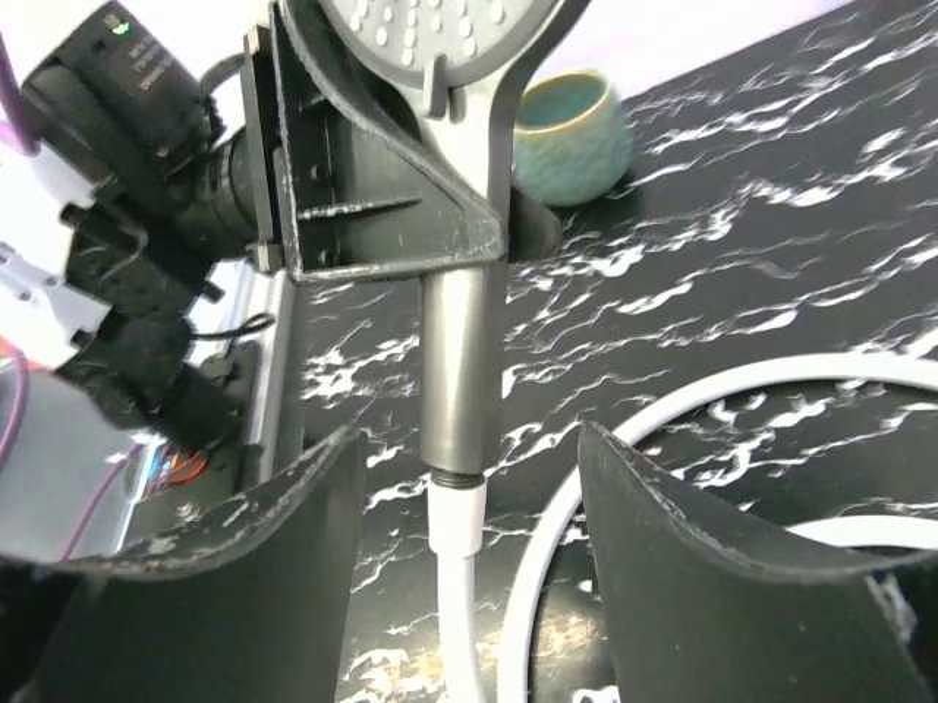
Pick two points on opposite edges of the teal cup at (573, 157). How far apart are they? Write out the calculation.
Actual size ≈ 11.9 cm
Edge pixels: (573, 72), (573, 204)
Size in pixels = 204 - 72 = 132 px
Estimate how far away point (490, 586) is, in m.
0.34
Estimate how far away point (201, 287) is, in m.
0.31
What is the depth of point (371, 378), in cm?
48.4
